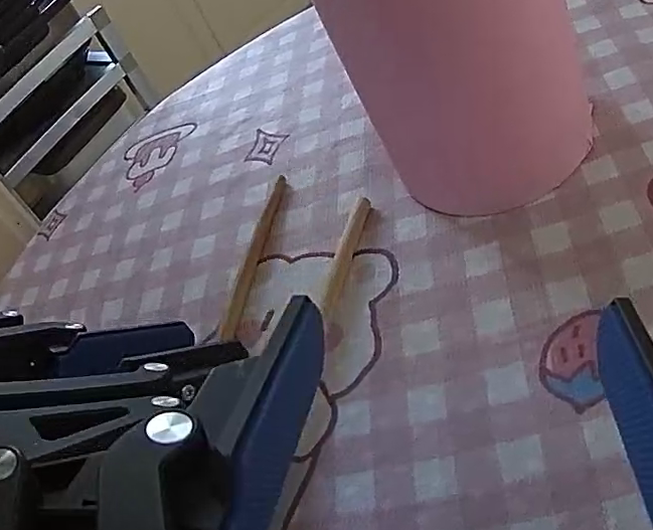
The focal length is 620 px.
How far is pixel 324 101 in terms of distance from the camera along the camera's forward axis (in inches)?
12.10

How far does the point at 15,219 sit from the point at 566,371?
419 mm

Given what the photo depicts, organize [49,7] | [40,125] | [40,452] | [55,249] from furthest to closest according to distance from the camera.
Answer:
[40,125]
[49,7]
[55,249]
[40,452]

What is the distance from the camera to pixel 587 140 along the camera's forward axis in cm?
20.7

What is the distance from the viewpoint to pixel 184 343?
0.224 metres

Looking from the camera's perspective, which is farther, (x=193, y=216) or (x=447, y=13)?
(x=193, y=216)

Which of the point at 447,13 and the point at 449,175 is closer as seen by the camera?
the point at 447,13

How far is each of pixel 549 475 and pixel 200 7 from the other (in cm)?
175.0

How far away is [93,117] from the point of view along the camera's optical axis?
0.914 metres

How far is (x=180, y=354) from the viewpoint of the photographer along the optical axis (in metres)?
0.191

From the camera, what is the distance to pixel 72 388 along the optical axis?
0.137 m

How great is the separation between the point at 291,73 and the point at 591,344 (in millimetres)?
240

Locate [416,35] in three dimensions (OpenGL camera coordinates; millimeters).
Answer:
(24, 63, -162)

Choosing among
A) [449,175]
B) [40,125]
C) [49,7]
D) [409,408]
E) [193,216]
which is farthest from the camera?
[40,125]

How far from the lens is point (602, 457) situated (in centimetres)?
14.4

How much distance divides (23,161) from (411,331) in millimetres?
809

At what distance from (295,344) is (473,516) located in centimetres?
7.7

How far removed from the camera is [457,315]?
0.193 m

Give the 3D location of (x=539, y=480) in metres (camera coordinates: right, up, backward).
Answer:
(0.052, -0.058, -0.148)

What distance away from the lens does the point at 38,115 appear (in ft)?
2.832

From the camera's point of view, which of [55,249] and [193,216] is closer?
[193,216]

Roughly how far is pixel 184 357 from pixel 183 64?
1.641m

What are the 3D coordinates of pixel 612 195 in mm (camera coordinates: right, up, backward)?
(96, 22, -193)
